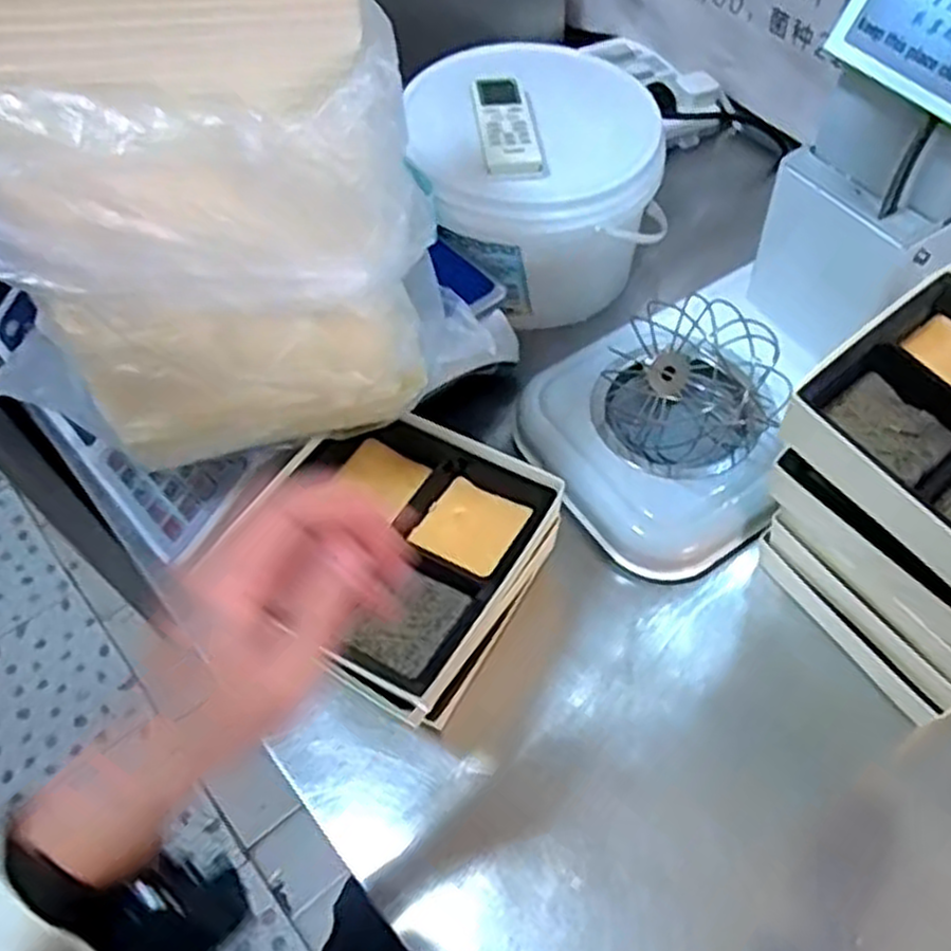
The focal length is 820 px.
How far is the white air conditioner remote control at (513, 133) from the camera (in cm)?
67.7
